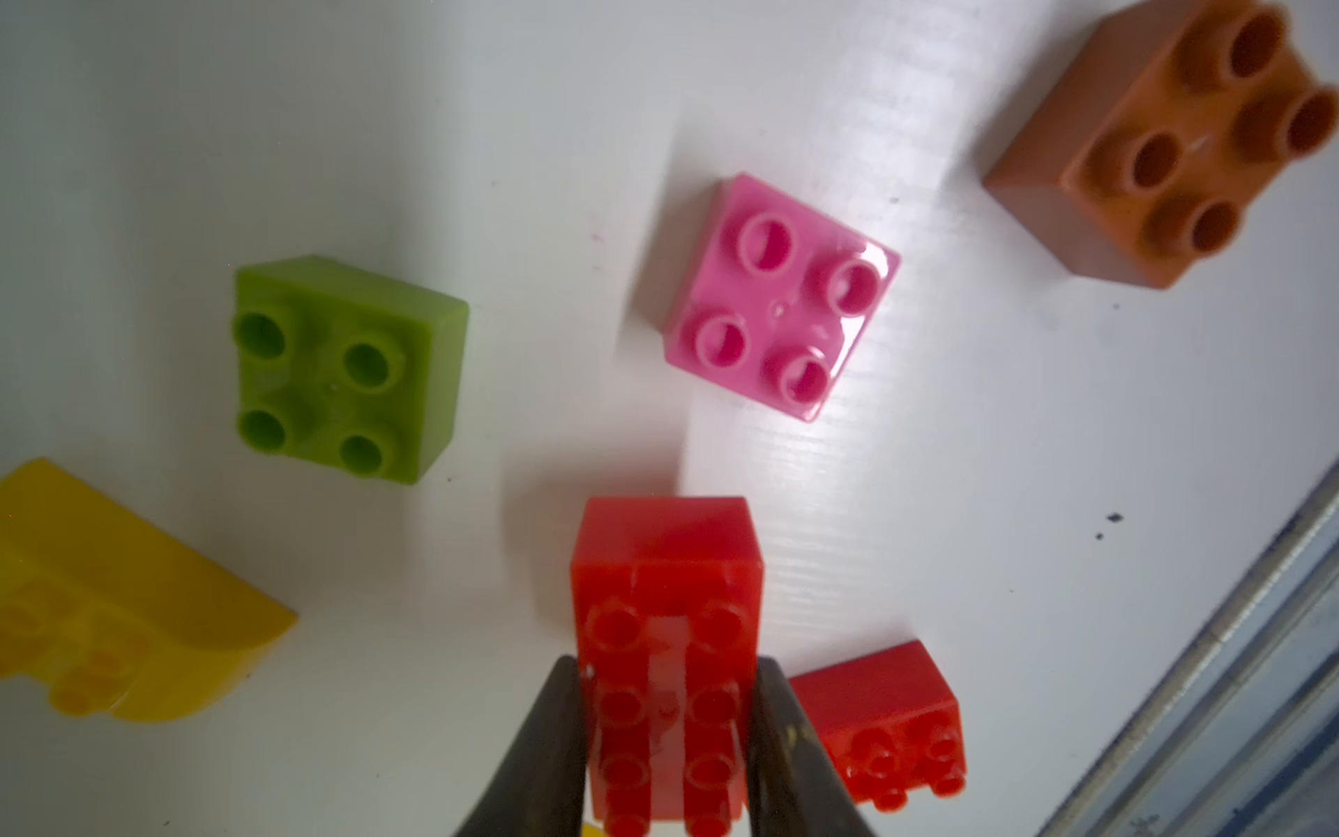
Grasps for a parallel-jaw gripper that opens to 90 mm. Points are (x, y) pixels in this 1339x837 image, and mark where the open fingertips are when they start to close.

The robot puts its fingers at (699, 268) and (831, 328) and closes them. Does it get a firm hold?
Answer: No

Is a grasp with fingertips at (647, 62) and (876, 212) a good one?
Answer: No

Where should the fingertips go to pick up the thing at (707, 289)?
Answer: [[635, 238], [884, 354]]

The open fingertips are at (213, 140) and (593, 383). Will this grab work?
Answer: No

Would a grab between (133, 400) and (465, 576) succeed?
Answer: No

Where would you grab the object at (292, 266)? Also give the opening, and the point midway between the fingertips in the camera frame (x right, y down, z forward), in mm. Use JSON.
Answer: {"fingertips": [[352, 193], [395, 493]], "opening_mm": 59, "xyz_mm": [-60, -11, 95]}

